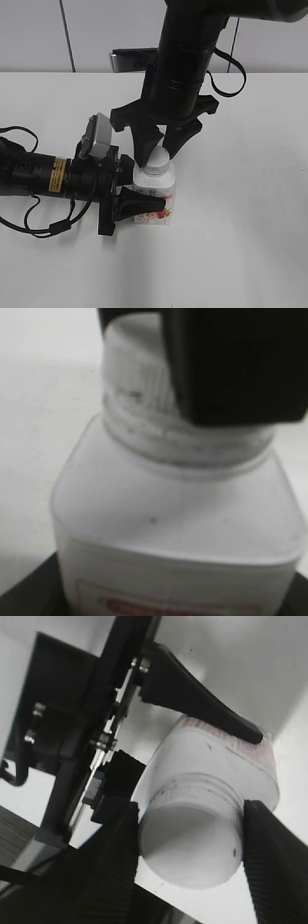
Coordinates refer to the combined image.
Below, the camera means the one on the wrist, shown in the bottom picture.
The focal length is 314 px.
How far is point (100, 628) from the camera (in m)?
0.216
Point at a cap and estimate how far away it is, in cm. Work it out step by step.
Location: (190, 841)
Edges: (191, 775), (191, 887)
Size in the image = 887 − 775 = 112 px
True size ≈ 4.0 cm
Distance = focal length × true size / size in the image = 314 × 4.0 / 112 = 11.2 cm
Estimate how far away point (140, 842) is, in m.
0.111
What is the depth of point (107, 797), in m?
0.155
